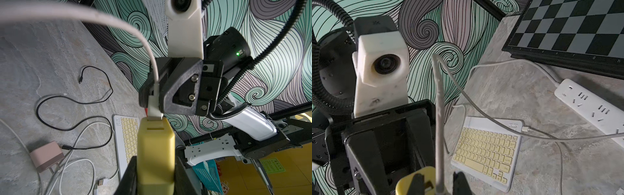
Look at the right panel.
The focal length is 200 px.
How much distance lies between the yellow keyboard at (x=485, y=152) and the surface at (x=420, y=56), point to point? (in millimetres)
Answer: 409 millimetres
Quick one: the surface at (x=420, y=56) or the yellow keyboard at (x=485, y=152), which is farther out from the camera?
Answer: the surface at (x=420, y=56)
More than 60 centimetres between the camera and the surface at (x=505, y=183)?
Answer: no
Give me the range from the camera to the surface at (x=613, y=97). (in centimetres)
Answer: 38.0 centimetres
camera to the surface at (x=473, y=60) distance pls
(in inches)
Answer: 33.5 inches
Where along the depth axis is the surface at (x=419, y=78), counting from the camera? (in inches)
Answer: 30.6 inches
